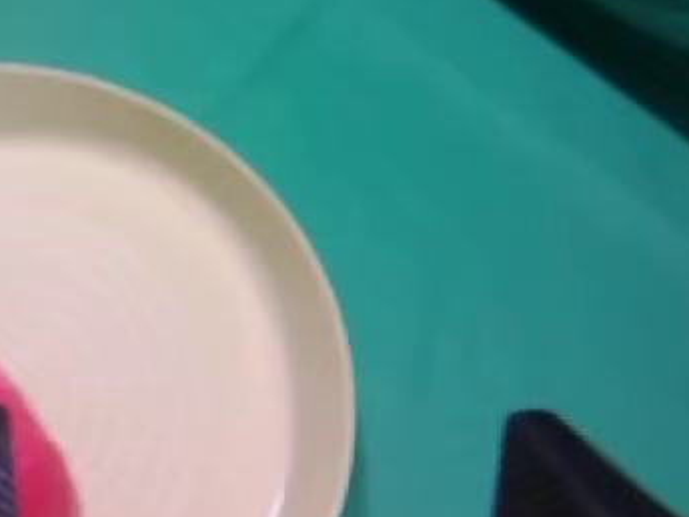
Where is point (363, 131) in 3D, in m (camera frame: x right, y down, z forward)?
(0.007, -0.045, 0.348)

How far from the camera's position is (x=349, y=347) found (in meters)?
0.310

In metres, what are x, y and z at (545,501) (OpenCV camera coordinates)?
(0.020, 0.025, 0.106)

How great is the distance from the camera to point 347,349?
0.285 metres

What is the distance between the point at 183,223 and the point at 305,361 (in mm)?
56

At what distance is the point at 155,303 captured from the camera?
283 mm

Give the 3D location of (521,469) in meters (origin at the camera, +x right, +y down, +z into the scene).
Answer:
(0.019, 0.023, 0.112)

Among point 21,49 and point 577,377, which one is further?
point 577,377

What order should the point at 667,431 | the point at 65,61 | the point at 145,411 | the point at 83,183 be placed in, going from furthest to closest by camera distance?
1. the point at 667,431
2. the point at 65,61
3. the point at 83,183
4. the point at 145,411

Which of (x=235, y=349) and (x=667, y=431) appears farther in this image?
(x=667, y=431)

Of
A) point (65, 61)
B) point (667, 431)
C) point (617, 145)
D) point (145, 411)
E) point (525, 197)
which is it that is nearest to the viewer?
point (145, 411)

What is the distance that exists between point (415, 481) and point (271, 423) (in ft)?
0.157

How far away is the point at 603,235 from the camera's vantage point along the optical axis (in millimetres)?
367

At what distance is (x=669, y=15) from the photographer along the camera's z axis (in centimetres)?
42.0

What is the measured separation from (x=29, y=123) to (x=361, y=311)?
0.389 feet

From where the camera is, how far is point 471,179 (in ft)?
1.170

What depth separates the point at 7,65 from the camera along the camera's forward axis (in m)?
0.282

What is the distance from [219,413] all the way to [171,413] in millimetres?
14

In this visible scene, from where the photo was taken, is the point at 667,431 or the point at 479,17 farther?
the point at 479,17

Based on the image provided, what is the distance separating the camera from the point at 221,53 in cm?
34.1

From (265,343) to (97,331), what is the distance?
49 millimetres

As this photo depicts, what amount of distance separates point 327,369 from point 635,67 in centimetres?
22.9

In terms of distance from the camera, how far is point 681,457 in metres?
0.335
